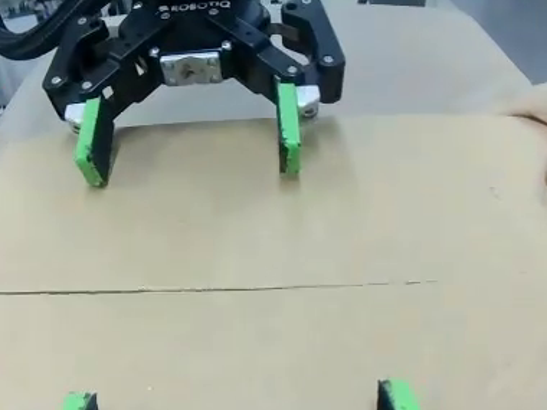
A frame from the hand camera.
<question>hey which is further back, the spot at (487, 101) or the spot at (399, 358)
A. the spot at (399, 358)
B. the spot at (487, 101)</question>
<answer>B. the spot at (487, 101)</answer>
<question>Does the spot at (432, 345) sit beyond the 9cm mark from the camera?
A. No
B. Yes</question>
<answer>B. Yes</answer>
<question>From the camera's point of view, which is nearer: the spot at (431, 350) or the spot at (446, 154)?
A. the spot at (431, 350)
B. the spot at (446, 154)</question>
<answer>A. the spot at (431, 350)</answer>
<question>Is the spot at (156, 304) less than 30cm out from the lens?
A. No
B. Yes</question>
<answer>B. Yes</answer>
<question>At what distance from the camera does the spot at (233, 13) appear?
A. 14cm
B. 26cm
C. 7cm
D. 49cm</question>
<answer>B. 26cm</answer>
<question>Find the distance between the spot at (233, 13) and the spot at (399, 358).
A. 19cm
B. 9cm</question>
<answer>A. 19cm</answer>
